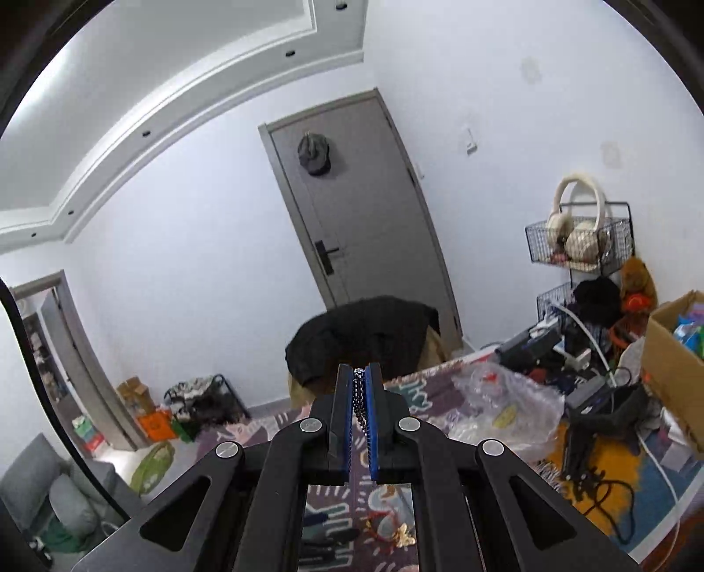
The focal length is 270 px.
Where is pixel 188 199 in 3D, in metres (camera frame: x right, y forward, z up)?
(-1.245, 1.624, 0.764)

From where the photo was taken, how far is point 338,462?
6.6 centimetres

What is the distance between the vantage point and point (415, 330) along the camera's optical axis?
2.640 feet

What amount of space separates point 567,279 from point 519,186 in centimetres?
33.4

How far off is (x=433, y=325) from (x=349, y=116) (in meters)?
1.540

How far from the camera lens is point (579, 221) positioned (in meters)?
0.473

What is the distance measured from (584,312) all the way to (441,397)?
37.6 centimetres

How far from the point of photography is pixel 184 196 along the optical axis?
161.2cm

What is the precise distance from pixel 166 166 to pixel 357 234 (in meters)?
1.628

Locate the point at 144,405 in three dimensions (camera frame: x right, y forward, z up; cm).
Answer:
(-209.6, 192.6, -101.5)

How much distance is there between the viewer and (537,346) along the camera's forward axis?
0.384m

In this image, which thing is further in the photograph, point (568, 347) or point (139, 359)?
point (139, 359)

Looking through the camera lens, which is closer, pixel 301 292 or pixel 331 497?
pixel 331 497

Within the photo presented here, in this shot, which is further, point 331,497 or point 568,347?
point 568,347

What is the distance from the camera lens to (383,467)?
0.064 metres

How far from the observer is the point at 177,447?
1.867m

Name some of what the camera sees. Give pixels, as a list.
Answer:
- dark metal link chain (360, 398)

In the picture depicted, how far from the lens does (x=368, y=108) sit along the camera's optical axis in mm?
1533
